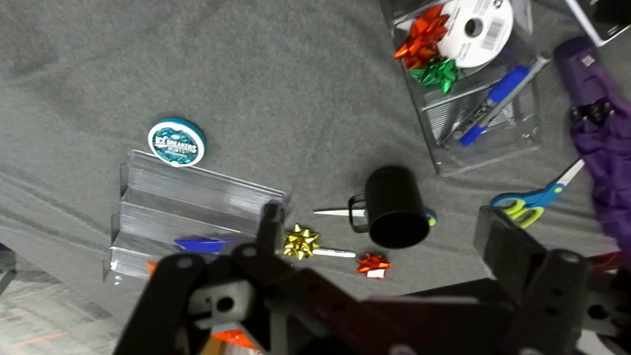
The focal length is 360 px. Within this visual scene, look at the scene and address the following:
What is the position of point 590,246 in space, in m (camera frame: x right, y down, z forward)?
(0.509, 0.125, 0.673)

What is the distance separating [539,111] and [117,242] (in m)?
0.673

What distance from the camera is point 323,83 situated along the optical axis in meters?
0.473

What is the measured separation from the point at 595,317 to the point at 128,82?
522mm

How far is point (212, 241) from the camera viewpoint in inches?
23.94

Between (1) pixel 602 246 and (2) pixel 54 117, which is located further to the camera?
(1) pixel 602 246

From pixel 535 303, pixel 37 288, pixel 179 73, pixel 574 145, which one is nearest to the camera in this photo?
pixel 535 303

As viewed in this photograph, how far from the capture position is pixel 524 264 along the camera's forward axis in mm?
126

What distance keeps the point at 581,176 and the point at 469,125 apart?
234 mm

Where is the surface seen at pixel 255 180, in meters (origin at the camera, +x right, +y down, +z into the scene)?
(-0.098, 0.002, 0.584)

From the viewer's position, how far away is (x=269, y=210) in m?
0.145

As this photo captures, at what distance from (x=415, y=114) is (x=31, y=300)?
8.217 ft

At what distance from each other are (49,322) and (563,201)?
2785 millimetres

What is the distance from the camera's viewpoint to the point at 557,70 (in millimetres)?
446

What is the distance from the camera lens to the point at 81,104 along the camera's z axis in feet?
1.640

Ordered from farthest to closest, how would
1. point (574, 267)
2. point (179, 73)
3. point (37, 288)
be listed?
1. point (37, 288)
2. point (179, 73)
3. point (574, 267)

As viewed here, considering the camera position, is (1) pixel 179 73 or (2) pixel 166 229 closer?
(1) pixel 179 73

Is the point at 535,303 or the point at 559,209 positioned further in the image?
the point at 559,209

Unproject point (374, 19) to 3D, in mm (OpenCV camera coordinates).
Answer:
(67, -185, 418)

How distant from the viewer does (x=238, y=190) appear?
59.7cm

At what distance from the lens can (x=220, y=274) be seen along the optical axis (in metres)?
0.112

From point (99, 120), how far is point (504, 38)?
0.533m

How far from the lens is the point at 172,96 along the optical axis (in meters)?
0.489
